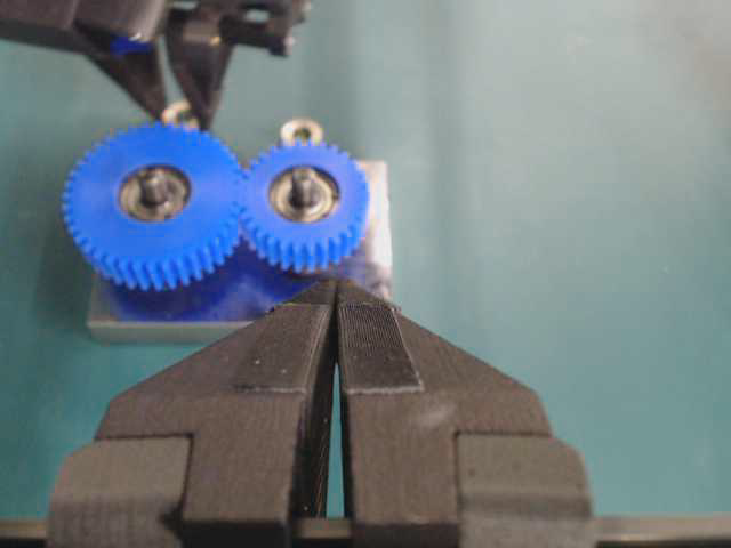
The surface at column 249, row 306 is 1.9 cm above the work surface.
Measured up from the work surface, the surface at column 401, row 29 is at 0.0 cm.
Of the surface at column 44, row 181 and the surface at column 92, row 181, the surface at column 92, row 181 is higher.
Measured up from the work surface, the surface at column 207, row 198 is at 6.5 cm.
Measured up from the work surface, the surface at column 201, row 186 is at 6.5 cm.
